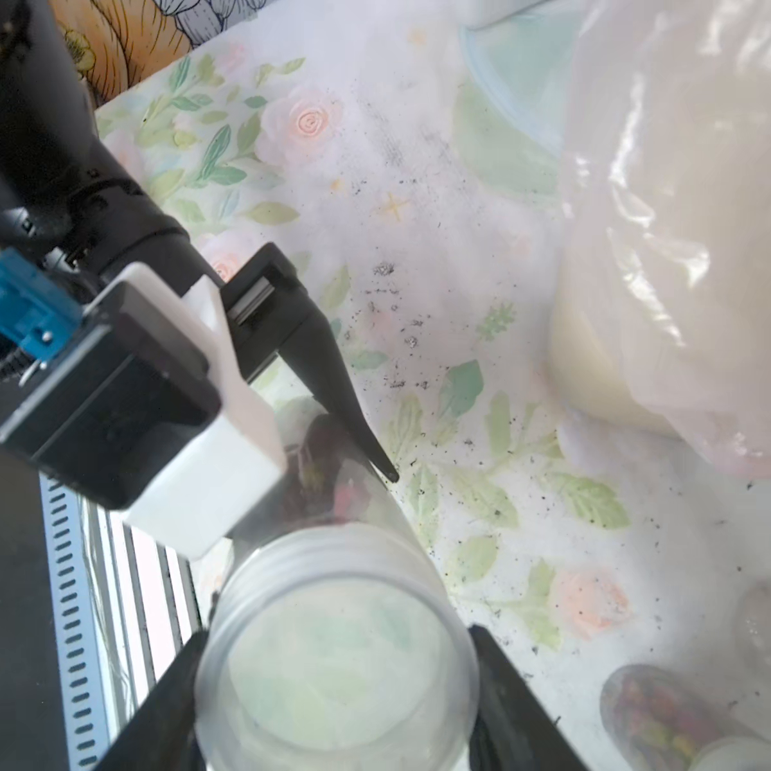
Would you say the plastic bag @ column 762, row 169 is less than 7.1 cm from the gripper's fingertips? Write 1 for yes and 0 for no. Answer: 0
